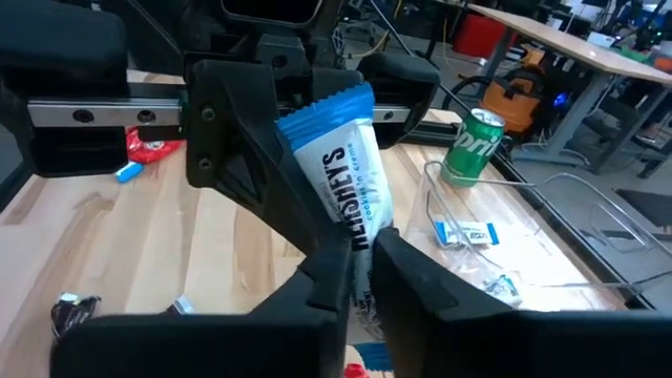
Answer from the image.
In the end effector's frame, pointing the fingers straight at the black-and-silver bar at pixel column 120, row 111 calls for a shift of 9 centimetres left and 4 centimetres up.
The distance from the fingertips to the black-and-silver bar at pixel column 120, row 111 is 10 centimetres.
